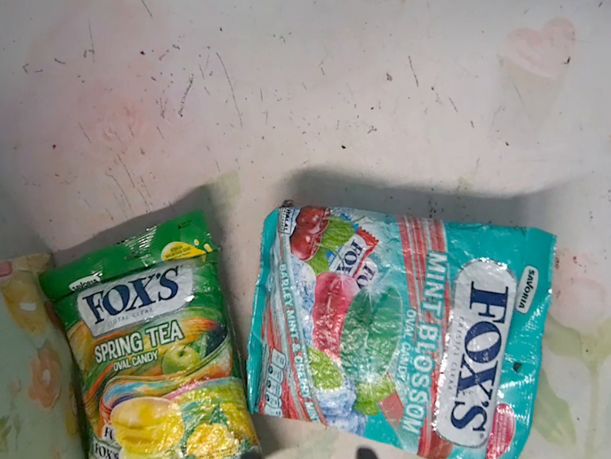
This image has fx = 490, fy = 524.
**Question:** Toward the teal packet: must the green chip bag at (139, 306) shift left or right in the frame?
**Answer:** right

**Question:** Is the teal packet less broad than 30 centimetres? True or false?
**Answer:** true

